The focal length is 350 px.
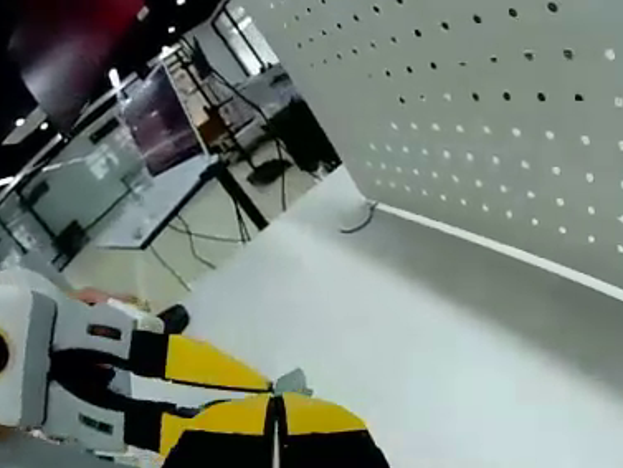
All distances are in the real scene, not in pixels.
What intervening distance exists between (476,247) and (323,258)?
19.5 centimetres

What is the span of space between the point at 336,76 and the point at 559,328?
29.6cm

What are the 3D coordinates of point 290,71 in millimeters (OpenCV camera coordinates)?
(-22, -190, 380)

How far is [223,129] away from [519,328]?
4.687 meters

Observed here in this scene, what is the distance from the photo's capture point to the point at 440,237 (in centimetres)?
35.3

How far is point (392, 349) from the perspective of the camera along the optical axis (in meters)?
0.281

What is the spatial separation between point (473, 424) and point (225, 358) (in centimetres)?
17.3

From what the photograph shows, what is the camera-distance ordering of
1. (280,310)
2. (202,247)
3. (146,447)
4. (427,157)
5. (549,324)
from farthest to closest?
(202,247) > (280,310) > (427,157) > (549,324) > (146,447)

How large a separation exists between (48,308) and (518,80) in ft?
0.978

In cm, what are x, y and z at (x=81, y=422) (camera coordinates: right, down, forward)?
(-11.5, 9.8, 13.1)

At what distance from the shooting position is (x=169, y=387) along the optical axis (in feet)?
1.264

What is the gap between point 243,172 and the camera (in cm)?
374.9

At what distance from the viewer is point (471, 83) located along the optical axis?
0.651ft

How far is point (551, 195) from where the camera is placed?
20.2cm

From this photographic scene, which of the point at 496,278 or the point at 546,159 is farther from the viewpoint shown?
the point at 496,278

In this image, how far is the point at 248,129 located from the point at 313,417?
15.130 ft

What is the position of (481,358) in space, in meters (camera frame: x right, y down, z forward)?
(0.129, 0.092, 0.229)

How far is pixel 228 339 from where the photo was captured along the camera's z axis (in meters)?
0.409

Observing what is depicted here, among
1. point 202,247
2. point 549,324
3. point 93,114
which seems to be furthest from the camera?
point 93,114

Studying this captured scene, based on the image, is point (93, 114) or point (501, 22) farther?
point (93, 114)

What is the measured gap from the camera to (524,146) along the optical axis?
0.644ft

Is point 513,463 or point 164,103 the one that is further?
point 164,103

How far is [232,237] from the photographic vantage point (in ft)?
8.675
